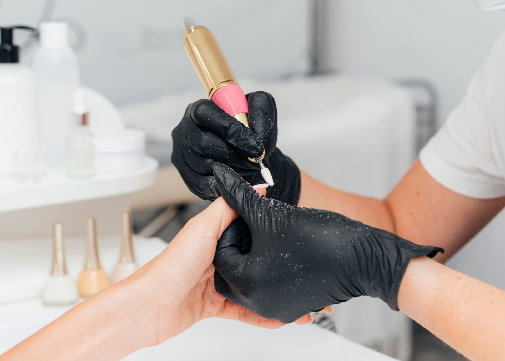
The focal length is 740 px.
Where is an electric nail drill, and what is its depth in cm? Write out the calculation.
Position in the image: (217, 78)
Edge pixels: (187, 17), (272, 185)
Size in the image = sqrt((272 - 187)^2 + (185 - 17)^2) = 188 px
Real size: about 16.5 cm
Distance = focal length * real size / size in the image = 740 * 16.5 / 188 = 64.9 cm
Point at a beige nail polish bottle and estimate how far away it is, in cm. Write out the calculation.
Position in the image: (91, 265)
Edge pixels: (91, 217), (91, 295)
Size in the image = 295 - 217 = 78 px
Real size: about 8.4 cm
Distance = focal length * real size / size in the image = 740 * 8.4 / 78 = 79.7 cm
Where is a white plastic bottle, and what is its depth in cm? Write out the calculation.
Position in the image: (55, 87)
Edge pixels: (55, 21), (56, 162)
Size in the image = sqrt((56 - 55)^2 + (162 - 21)^2) = 141 px
Real size: about 15.9 cm
Distance = focal length * real size / size in the image = 740 * 15.9 / 141 = 83.4 cm
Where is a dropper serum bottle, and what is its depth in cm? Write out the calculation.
Position in the image: (81, 141)
Edge pixels: (81, 90), (81, 178)
Size in the image = 178 - 90 = 88 px
Real size: about 9.5 cm
Distance = focal length * real size / size in the image = 740 * 9.5 / 88 = 79.9 cm
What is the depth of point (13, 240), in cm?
85.6
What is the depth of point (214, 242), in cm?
60.5
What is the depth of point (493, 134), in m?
0.764
